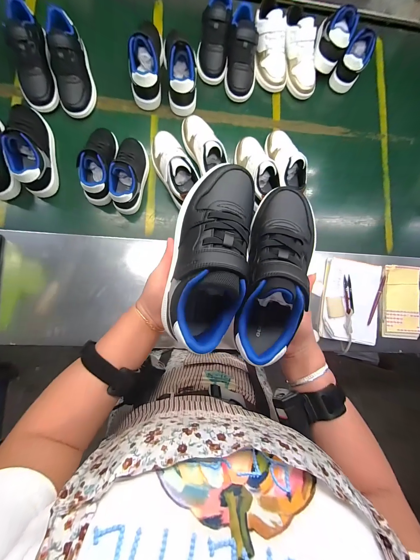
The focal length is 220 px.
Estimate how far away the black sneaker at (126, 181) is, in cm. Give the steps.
Edge pixels: (136, 140), (118, 212)
Actual size parallel to the image plane ≈ 18.6 cm
Apparent size = √((136 - 118)² + (212 - 140)²) = 74 px
Distance from the camera = focal length × actual size / apparent size = 220 × 18.6 / 74 = 55.3 cm
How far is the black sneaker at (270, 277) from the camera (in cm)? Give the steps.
Edge pixels: (293, 189), (262, 367)
Actual size parallel to the image plane ≈ 21.0 cm
Apparent size = √((293 - 262)² + (367 - 189)²) = 181 px
Distance from the camera = focal length × actual size / apparent size = 220 × 21.0 / 181 = 25.5 cm
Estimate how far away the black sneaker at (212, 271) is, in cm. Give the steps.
Edge pixels: (227, 163), (194, 353)
Actual size parallel to the image plane ≈ 21.8 cm
Apparent size = √((227 - 194)² + (353 - 163)²) = 193 px
Distance from the camera = focal length × actual size / apparent size = 220 × 21.8 / 193 = 24.8 cm
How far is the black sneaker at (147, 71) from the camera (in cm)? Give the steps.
Edge pixels: (143, 22), (148, 111)
Actual size parallel to the image plane ≈ 23.4 cm
Apparent size = √((148 - 143)² + (111 - 22)²) = 89 px
Distance from the camera = focal length × actual size / apparent size = 220 × 23.4 / 89 = 57.8 cm
